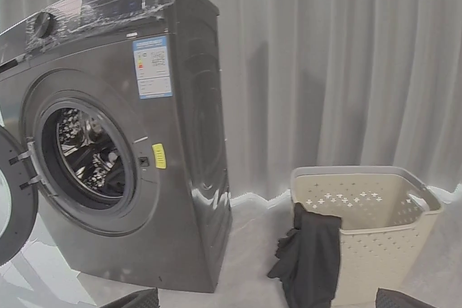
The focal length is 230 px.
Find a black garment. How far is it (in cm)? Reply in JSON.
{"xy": [307, 269], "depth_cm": 47.4}
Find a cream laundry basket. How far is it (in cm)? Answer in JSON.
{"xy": [388, 211], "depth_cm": 72.9}
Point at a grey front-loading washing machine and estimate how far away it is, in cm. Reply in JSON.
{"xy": [109, 86], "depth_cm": 40.0}
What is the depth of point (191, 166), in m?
0.492
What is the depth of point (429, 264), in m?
0.728
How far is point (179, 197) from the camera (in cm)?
50.6
